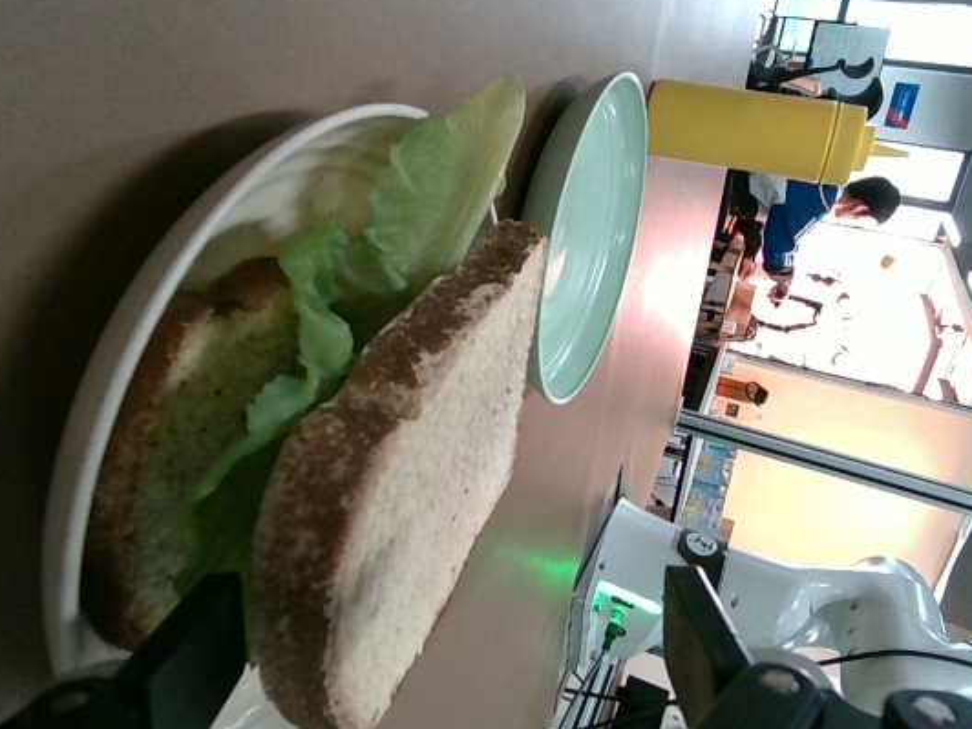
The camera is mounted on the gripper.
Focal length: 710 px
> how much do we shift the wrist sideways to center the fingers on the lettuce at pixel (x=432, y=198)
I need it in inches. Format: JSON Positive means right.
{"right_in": -0.4}
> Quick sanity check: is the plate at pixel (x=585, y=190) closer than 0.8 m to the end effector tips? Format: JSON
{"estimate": true}
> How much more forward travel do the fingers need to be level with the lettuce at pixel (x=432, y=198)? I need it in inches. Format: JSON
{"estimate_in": 2.0}
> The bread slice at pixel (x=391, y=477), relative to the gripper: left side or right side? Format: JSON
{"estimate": "left"}
